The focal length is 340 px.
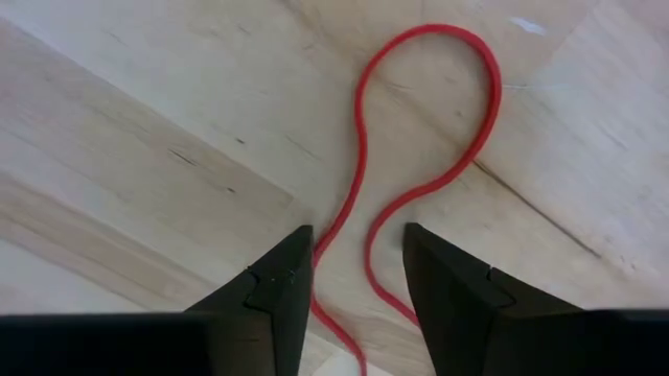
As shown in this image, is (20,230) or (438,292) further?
(20,230)

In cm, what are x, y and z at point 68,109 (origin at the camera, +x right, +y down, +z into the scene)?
(-7.3, -2.1, 9.3)

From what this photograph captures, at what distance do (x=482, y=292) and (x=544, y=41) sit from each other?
64 mm

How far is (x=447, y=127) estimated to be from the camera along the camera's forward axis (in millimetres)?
93

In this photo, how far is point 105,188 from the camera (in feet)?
0.336

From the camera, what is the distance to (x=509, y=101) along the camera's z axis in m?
0.090

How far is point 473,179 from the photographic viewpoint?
0.099 m

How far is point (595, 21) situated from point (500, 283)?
0.068 m

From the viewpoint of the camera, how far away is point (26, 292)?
0.119 meters

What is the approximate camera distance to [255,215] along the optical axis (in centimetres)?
10.5

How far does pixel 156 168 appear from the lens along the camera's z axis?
0.327 ft

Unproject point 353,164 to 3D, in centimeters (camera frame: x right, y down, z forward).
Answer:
(0.6, -0.6, 9.8)

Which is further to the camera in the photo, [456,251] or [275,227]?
[275,227]

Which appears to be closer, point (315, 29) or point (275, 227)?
point (315, 29)

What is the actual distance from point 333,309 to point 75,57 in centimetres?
10.7

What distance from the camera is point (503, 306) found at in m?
0.060

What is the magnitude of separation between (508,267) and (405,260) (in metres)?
0.036
